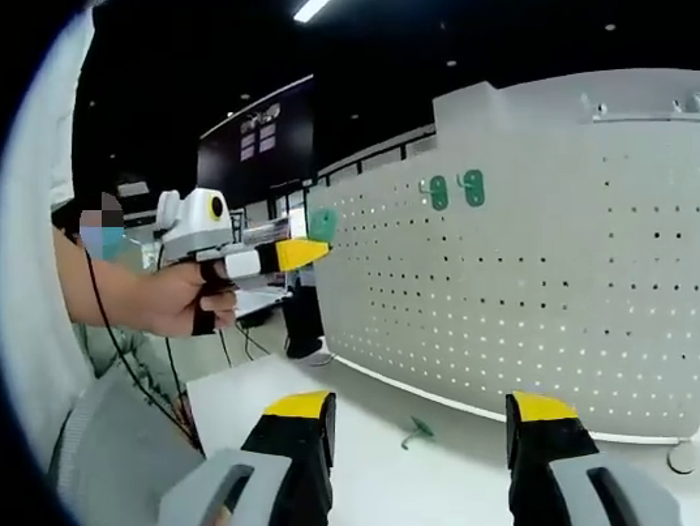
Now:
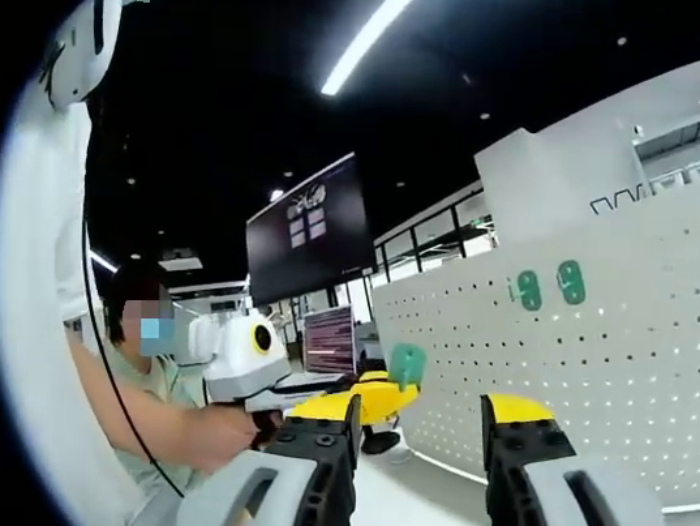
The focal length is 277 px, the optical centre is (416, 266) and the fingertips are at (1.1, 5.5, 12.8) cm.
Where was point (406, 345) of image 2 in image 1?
[324, 212]
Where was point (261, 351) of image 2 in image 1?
[214, 217]
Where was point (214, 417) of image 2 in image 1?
[168, 274]
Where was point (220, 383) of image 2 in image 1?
[178, 241]
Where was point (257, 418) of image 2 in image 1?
[204, 269]
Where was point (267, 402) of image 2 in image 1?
[213, 254]
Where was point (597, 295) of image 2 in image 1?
[496, 201]
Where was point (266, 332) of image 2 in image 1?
[220, 203]
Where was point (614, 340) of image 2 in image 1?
[509, 241]
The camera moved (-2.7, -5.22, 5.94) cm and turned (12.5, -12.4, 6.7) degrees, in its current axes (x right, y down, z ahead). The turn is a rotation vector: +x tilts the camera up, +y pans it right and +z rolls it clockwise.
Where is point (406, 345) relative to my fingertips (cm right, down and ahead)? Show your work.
Same point in image 1: (324, 212)
Lens distortion: too large to triangulate
Depth ≈ 20.2 cm
Right of the camera = (x − centre x) × depth ÷ focal length = (406 − 416) × 20.2 ÷ 277 = -0.7 cm
Down from the camera = (y − centre y) × depth ÷ focal length = (345 − 266) × 20.2 ÷ 277 = 5.8 cm
Offset = (right, down, depth) − fingertips = (-0.7, 5.8, 20.2) − (1.1, 5.5, 12.8) = (-1.8, 0.3, 7.4) cm
Would the fingertips close on that exact spot? no
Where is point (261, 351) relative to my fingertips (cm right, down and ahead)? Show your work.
Same point in image 1: (214, 217)
Lens distortion: too large to triangulate
Depth ≈ 20.2 cm
Right of the camera ≈ -13.3 cm
Down from the camera ≈ 7.3 cm
Offset = (right, down, depth) − fingertips = (-13.3, 7.3, 20.2) − (1.1, 5.5, 12.8) = (-14.4, 1.8, 7.4) cm
Would the fingertips close on that exact spot? no
